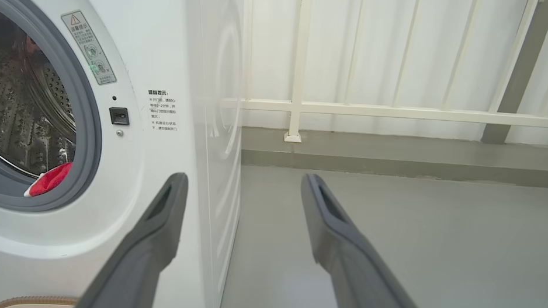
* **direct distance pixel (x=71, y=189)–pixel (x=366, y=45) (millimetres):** 1038
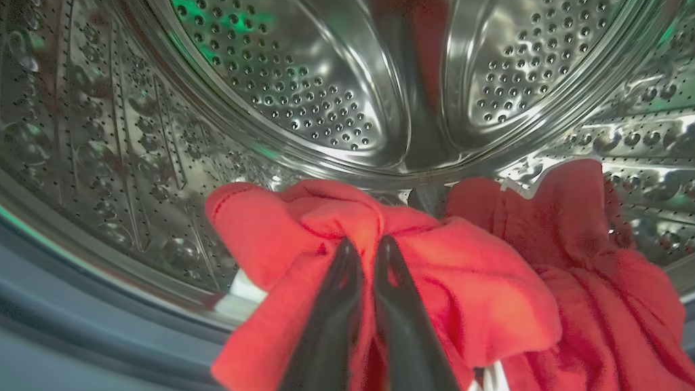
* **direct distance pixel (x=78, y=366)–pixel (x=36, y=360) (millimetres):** 16
